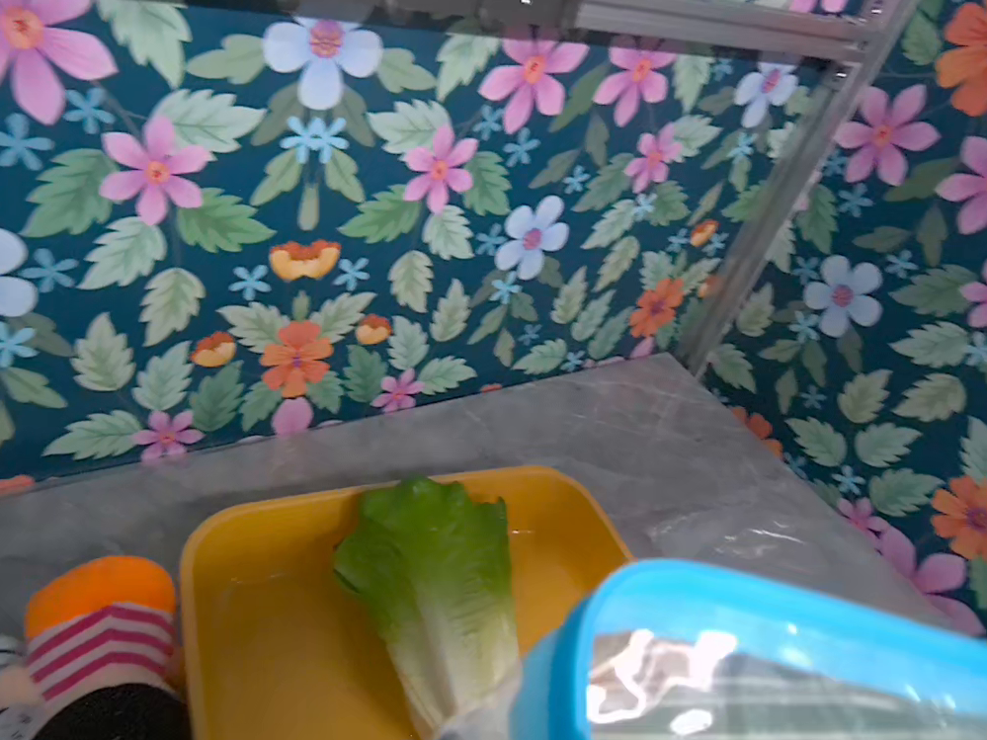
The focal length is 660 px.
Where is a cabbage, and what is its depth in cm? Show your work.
Location: (421, 561)
Endpoints: (376, 628), (510, 560)
Size in the image = √((510 - 376)² + (628 - 560)²) = 150 px
Physical size ≈ 11.0 cm
Distance = focal length × physical size / size in the image = 660 × 11.0 / 150 = 48.4 cm
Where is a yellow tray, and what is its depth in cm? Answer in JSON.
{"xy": [296, 701], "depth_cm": 47.9}
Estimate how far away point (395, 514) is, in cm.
50.6
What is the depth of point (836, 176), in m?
0.748
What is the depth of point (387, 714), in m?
0.487
